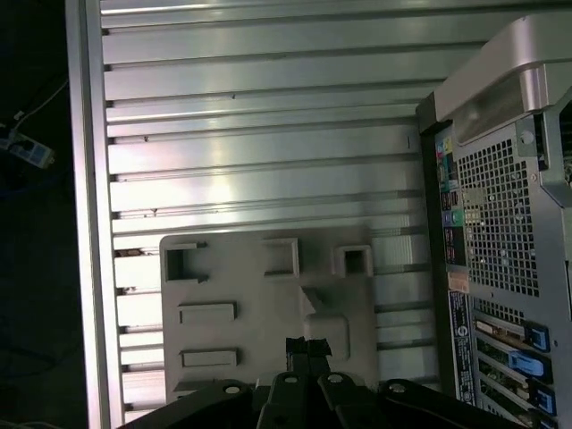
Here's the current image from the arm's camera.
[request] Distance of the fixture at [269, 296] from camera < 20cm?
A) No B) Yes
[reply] A
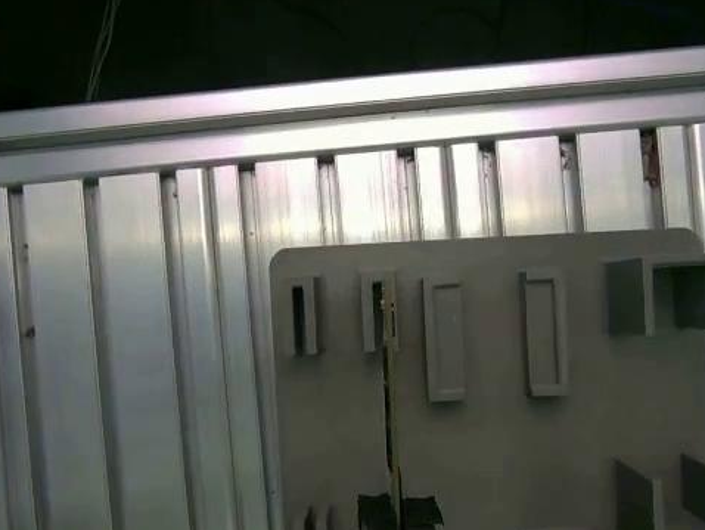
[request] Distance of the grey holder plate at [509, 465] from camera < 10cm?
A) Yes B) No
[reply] B
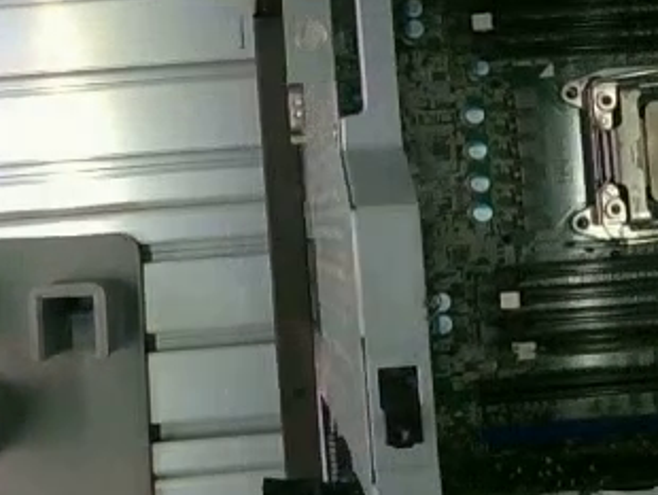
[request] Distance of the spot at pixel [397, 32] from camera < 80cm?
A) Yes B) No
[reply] A
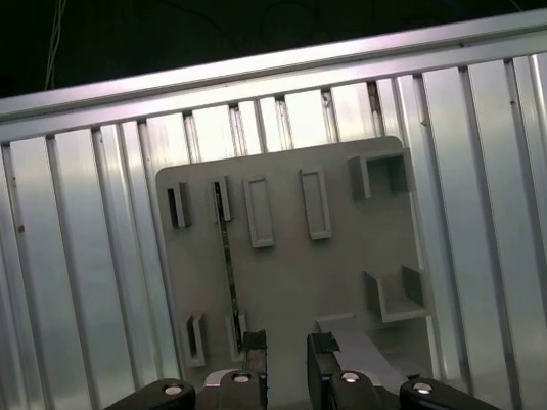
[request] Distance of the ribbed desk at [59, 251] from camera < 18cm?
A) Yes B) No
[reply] B
